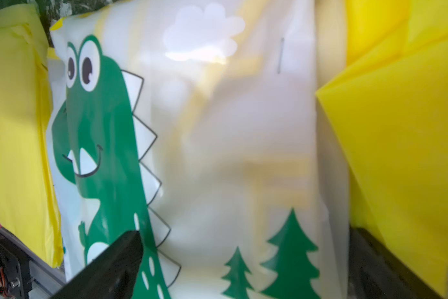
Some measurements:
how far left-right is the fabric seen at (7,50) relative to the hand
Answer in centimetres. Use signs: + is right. -23.5
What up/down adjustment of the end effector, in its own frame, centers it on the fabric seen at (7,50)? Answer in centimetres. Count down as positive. -4.9
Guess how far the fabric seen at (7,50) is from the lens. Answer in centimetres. 21.6
